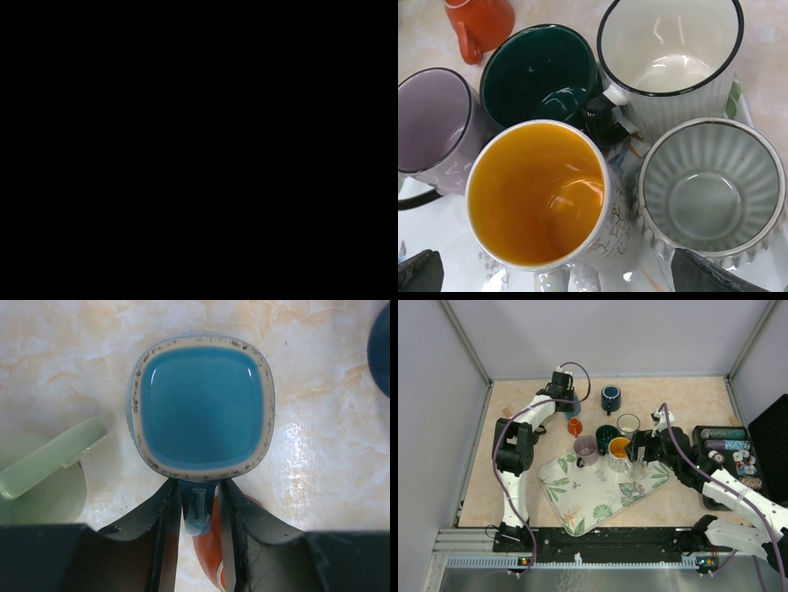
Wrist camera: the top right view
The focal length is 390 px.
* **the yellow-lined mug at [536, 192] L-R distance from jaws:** left 1.9 cm
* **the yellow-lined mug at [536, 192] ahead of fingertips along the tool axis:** 11.7 cm
